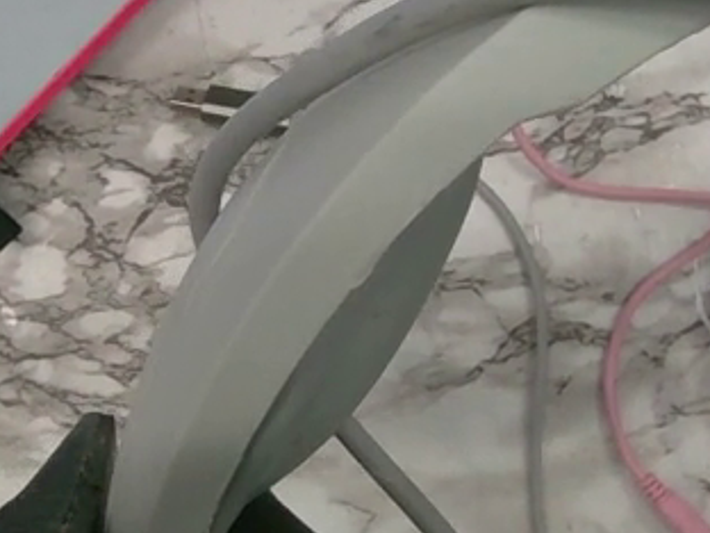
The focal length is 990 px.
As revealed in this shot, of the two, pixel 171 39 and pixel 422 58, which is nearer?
pixel 422 58

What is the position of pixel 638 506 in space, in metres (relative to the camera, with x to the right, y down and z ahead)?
(0.101, 0.087, 0.371)

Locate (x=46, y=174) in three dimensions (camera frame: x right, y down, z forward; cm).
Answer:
(-11.8, -3.5, 36.6)

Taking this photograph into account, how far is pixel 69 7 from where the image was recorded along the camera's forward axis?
331 millimetres

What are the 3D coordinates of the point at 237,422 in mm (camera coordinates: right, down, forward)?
(-10, 13, 81)

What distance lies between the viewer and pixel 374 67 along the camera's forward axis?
8.4 cm

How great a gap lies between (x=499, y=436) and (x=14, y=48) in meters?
0.221

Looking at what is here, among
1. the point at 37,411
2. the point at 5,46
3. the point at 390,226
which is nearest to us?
the point at 390,226

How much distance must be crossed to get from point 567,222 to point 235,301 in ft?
1.013

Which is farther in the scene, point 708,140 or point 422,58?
point 708,140

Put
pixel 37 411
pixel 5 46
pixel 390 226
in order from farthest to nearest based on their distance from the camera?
pixel 37 411
pixel 5 46
pixel 390 226

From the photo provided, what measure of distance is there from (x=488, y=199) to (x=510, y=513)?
115 mm

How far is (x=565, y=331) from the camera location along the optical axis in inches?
14.70

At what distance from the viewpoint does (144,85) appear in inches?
14.59

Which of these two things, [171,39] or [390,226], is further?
[171,39]

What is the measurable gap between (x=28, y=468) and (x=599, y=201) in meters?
0.235

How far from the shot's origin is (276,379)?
79 millimetres

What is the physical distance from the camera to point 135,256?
36.6 cm

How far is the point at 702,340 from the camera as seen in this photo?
14.81 inches

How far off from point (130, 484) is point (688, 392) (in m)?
0.319

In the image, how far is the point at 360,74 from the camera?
8.5 cm

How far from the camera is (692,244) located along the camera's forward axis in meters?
0.378

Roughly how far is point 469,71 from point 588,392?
1.022 ft
